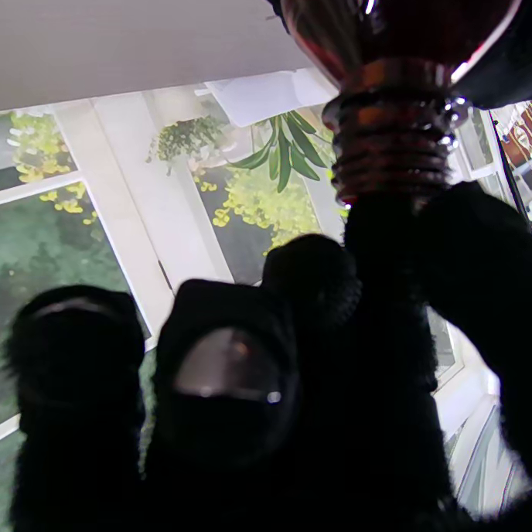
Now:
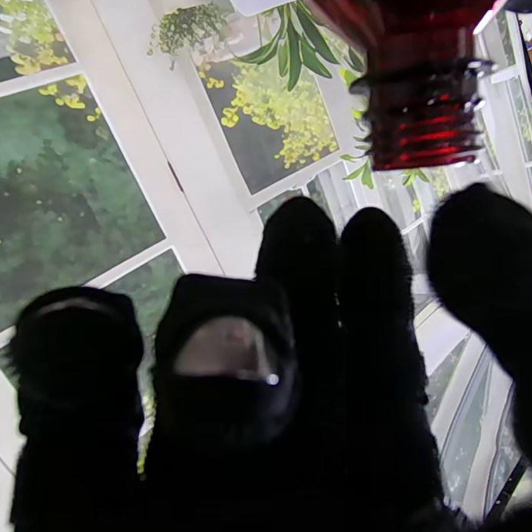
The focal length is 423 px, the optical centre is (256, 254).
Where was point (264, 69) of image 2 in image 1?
[255, 173]
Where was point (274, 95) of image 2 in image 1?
[265, 196]
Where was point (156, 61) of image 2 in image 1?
[154, 168]
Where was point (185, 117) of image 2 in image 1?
[178, 219]
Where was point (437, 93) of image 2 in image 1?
moved
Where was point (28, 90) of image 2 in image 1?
[29, 196]
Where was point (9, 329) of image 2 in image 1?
out of view
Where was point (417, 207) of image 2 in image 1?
hidden
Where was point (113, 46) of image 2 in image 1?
[113, 155]
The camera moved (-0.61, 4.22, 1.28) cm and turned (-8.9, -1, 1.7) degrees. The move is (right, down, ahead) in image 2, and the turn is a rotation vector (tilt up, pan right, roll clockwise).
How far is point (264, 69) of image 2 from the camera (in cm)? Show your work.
Same point in image 1: (255, 173)
Lens distortion: small
With the camera's turn undone = (255, 173) rotated by (8.9, 1, -1.7) degrees = (259, 102)
Disparity in y = 102 - 69 = 33 px
Pixels from centre = 102 - 254 = -152 px
Depth = (focal length * move down - pixels from centre * move ahead) / disparity = (423 * 4.22 - (-152) * 1.28) / 33 = (1785.06 - (-194.56)) / 33 = 1979.62 / 33 = 60.0 cm
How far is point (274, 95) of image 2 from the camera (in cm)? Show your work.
Same point in image 1: (265, 196)
Lens distortion: small
With the camera's turn undone = (265, 196) rotated by (8.9, 1, -1.7) degrees = (270, 127)
Disparity in y = 127 - 95 = 32 px
Pixels from centre = 127 - 254 = -127 px
Depth = (focal length * move down - pixels from centre * move ahead) / disparity = (423 * 4.22 - (-127) * 1.28) / 32 = (1785.06 - (-162.56)) / 32 = 1947.62 / 32 = 60.9 cm
